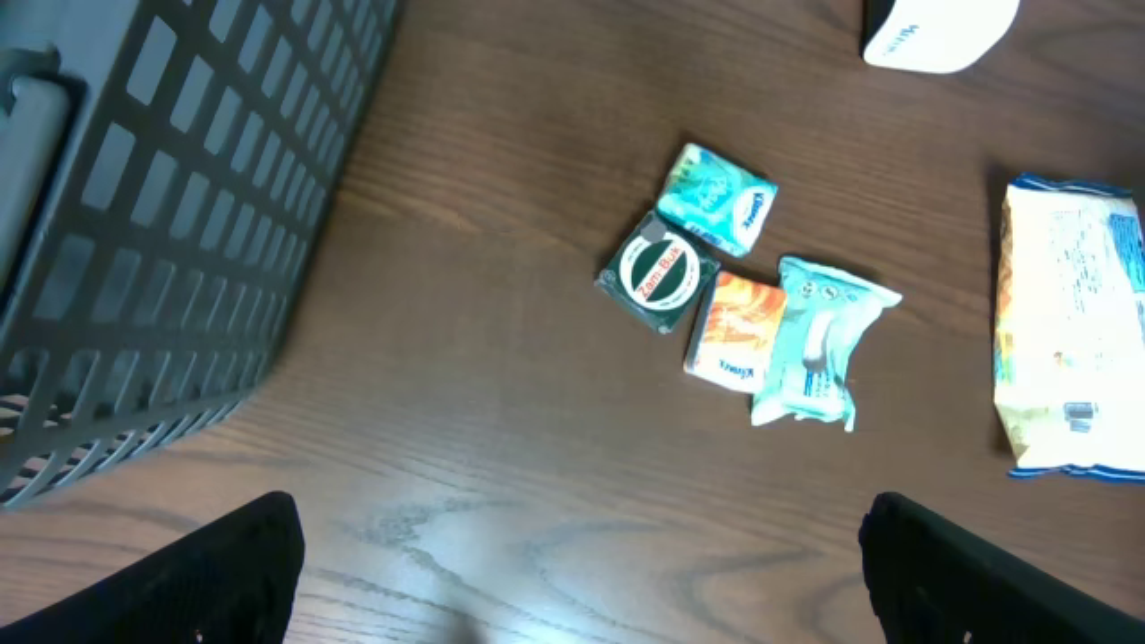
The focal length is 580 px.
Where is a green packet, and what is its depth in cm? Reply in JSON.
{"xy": [657, 274], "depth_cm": 40.3}
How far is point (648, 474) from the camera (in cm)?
41.7
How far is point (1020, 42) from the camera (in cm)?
46.5
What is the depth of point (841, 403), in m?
0.409
